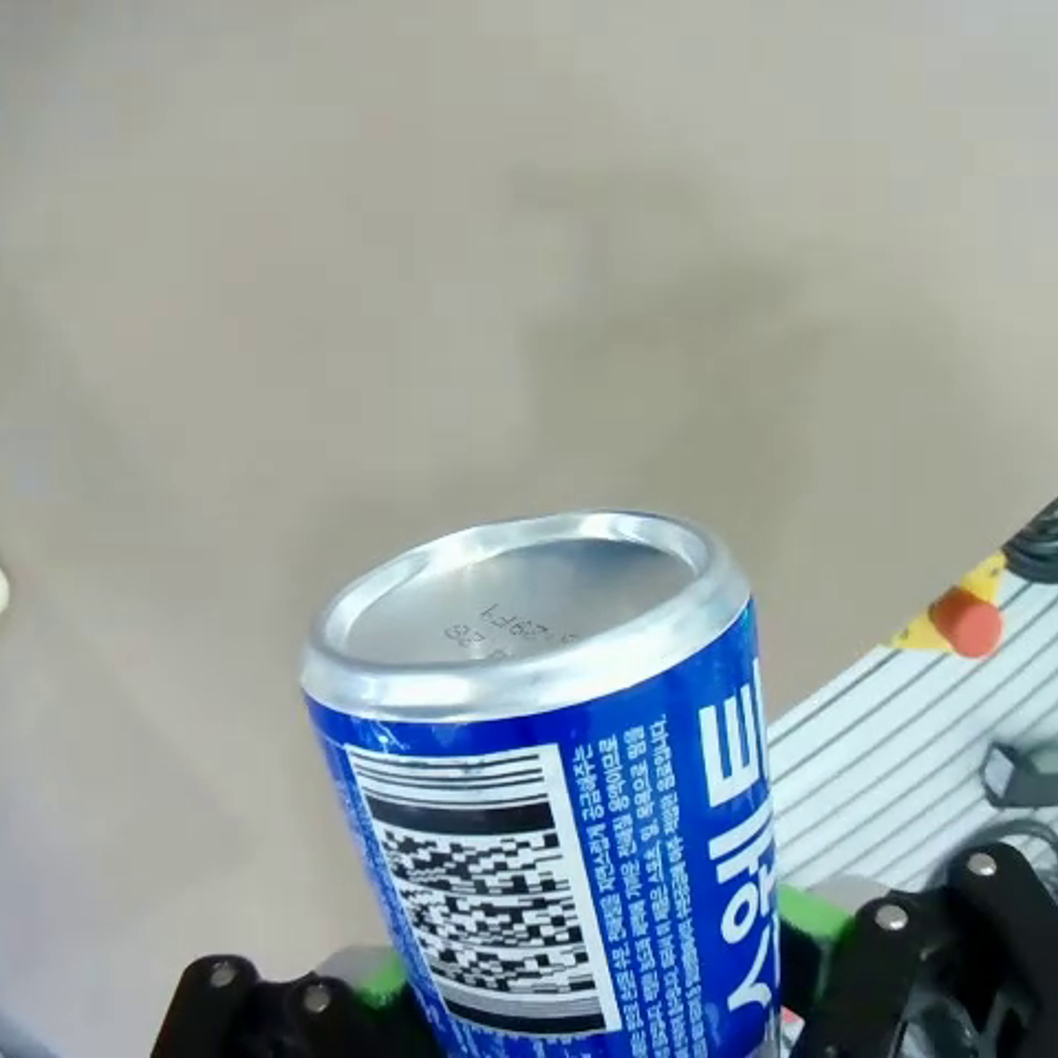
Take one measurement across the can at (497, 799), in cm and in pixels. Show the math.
Actual span ≈ 4.9 cm
Edge pixels: (346, 814), (767, 775)
Apparent span = sqrt((767 - 346)^2 + (814 - 775)^2) = 423 px
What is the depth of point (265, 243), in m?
0.33
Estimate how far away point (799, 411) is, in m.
0.38
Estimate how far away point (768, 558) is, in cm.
40.5
